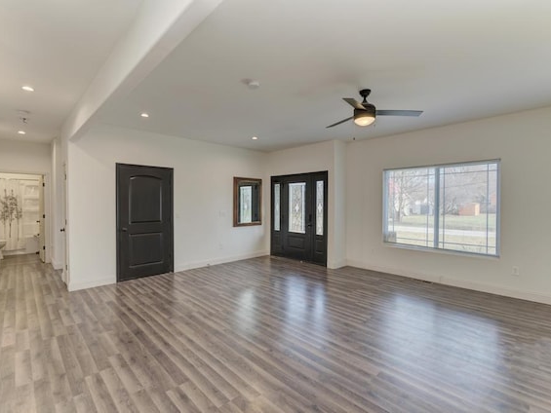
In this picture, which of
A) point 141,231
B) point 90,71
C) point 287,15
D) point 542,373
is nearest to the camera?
point 287,15

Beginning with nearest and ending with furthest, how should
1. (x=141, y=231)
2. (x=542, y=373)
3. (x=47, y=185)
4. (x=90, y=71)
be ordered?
(x=542, y=373), (x=90, y=71), (x=141, y=231), (x=47, y=185)

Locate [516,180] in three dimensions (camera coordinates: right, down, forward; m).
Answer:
(3.68, -0.40, 4.41)

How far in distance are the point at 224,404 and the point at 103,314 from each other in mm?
2429

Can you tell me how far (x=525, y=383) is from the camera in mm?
2335

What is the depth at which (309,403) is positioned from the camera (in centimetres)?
206

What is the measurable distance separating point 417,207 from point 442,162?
37.5 inches

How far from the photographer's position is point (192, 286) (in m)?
4.79

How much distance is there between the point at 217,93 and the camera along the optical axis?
3.51 meters

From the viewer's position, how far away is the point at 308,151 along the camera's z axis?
6723 mm

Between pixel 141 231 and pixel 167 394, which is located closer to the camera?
pixel 167 394

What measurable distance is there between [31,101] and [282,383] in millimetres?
4854

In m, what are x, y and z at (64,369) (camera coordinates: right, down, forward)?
(-1.82, 1.41, 2.40)

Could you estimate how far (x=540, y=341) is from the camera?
119 inches

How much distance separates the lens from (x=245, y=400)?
2.07 metres

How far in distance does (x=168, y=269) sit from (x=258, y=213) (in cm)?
278

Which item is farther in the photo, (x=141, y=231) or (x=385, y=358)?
(x=141, y=231)

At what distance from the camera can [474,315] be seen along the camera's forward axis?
3.70 m

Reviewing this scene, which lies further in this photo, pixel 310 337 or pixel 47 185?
pixel 47 185

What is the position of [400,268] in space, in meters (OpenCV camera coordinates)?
(2.48, 1.23, 5.67)

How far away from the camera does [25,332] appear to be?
306 centimetres

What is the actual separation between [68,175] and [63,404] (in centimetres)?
374

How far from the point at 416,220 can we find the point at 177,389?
197 inches
